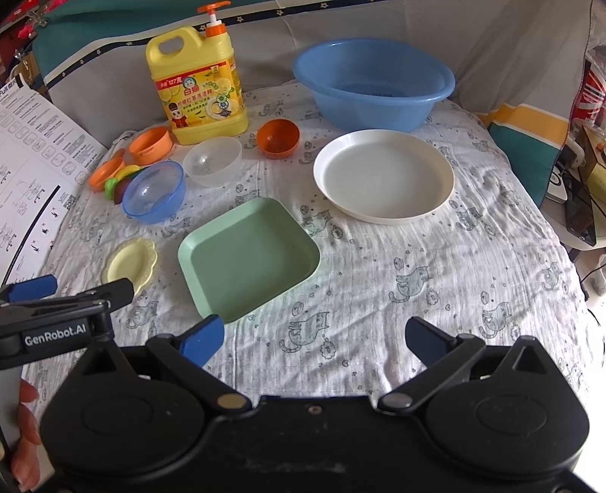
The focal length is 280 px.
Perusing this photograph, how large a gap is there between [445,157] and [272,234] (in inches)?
10.23

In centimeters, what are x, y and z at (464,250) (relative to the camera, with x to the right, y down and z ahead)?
(16.9, 0.0, 28.5)

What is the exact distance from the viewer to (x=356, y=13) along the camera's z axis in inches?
15.71

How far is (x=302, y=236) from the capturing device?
310 mm

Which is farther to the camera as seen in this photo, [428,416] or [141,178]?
[141,178]

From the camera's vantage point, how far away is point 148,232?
0.354 meters

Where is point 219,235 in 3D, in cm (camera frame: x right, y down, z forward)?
(-11.7, -1.9, 33.6)

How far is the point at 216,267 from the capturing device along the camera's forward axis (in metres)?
0.308

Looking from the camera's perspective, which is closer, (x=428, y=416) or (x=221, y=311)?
(x=428, y=416)

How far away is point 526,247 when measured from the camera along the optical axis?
0.279m

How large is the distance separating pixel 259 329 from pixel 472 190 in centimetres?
32.3

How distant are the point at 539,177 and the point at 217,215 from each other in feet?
1.754

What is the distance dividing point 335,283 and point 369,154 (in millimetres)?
218

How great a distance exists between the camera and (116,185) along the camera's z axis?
1.300 ft

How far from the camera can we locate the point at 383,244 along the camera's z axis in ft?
0.995

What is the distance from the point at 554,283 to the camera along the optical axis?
24.6 centimetres

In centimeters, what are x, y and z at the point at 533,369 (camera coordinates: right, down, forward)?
(6.8, 3.7, 6.1)

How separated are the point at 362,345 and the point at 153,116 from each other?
27.11 inches

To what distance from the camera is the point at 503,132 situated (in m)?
0.435

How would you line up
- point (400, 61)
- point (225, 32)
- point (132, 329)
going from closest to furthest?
point (132, 329)
point (225, 32)
point (400, 61)

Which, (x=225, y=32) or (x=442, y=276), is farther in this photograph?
(x=225, y=32)

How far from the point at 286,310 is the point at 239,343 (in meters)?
0.057

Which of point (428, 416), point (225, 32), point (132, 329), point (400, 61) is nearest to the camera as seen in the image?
point (428, 416)
